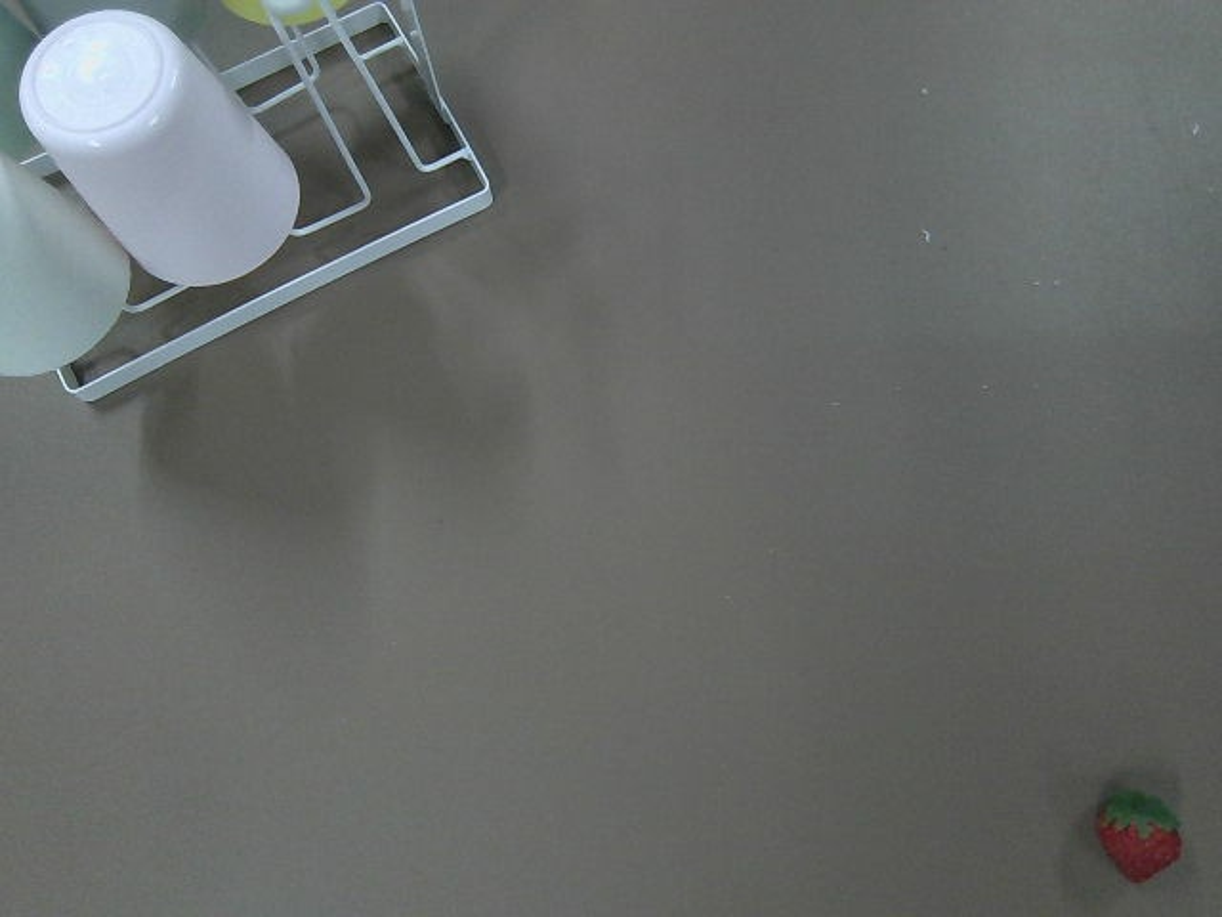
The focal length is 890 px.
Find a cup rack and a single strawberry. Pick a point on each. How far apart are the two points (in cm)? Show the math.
Cup rack: at (291, 289), depth ≈ 43.7 cm
Single strawberry: at (1140, 835), depth ≈ 36.6 cm
Difference across the image ≈ 44.7 cm
Depth difference = 43.7 - 36.6 = 7.1 cm
Distance = sqrt(difference across the image^2 + depth difference^2) = sqrt(44.7^2 + 7.1^2) = 45.3 cm
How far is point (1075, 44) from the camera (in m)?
0.488
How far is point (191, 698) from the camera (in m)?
0.397
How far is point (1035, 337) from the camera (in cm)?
44.3
